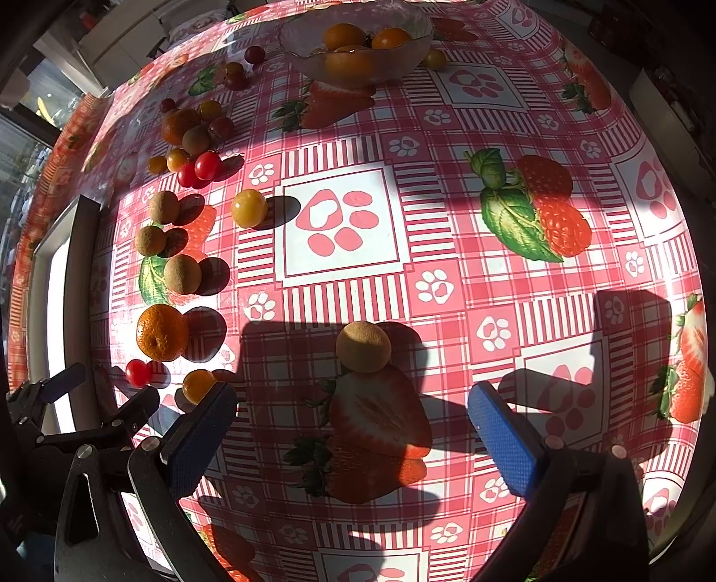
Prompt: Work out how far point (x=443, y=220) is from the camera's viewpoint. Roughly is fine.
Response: 6 in

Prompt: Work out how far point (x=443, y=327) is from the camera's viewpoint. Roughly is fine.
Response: 5 in

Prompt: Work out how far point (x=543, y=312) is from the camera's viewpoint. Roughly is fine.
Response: 5 in

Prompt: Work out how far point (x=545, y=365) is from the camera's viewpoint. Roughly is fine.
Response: 5 in

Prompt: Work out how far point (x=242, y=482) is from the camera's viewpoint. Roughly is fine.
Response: 6 in

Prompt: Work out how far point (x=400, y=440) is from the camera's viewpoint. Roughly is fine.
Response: 5 in

